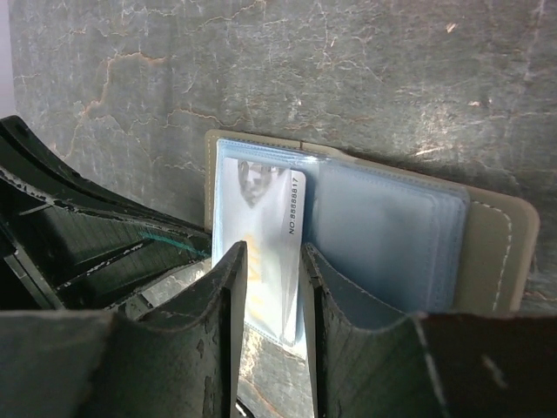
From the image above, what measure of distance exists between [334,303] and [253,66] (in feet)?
0.42

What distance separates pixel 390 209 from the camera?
11.9cm

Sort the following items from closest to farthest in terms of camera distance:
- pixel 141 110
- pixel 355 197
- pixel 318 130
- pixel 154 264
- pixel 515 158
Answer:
pixel 515 158 < pixel 355 197 < pixel 318 130 < pixel 154 264 < pixel 141 110

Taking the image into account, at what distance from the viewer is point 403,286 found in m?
0.12

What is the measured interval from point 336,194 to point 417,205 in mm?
31

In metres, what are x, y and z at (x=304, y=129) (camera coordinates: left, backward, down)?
(-0.012, -0.153, -0.036)

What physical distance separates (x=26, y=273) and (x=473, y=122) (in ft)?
0.63

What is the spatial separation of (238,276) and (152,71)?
176mm

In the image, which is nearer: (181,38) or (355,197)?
(355,197)

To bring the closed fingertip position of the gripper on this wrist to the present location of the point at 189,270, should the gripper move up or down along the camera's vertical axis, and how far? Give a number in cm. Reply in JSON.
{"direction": "down", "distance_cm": 2.3}

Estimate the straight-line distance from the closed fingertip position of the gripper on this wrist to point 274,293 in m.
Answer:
0.03

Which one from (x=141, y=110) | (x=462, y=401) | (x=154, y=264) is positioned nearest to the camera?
(x=462, y=401)

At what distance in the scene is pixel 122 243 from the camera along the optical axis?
0.17m

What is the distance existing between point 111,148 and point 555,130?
285mm

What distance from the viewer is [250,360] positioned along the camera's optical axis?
20.3cm

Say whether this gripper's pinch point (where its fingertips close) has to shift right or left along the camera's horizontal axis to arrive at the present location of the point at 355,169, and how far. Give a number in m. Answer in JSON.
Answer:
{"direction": "right", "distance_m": 0.032}

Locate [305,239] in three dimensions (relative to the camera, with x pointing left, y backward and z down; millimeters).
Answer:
(-12, -147, 12)

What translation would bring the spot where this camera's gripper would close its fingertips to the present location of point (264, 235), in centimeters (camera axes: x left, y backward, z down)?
(0.4, -0.9, -0.6)

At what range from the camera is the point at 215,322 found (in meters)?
0.07

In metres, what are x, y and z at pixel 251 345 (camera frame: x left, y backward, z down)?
(0.015, -0.199, 0.079)

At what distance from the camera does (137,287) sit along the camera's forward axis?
0.18m

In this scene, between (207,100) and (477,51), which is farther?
(207,100)

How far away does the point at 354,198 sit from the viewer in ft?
0.42

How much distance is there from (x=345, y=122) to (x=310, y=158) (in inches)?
0.82

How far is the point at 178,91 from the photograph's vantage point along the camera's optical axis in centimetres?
21.0

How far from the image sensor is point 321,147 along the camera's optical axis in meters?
0.15

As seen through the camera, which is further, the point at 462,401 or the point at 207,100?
the point at 207,100
